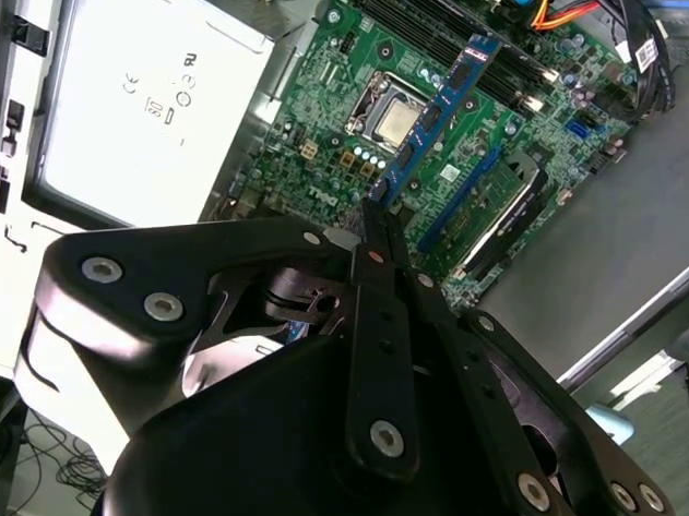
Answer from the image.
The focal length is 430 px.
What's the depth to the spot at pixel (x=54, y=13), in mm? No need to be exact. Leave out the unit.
167
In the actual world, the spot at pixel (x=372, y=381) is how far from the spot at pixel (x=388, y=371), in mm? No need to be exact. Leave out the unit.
5
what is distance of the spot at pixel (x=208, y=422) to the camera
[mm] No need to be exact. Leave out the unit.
61
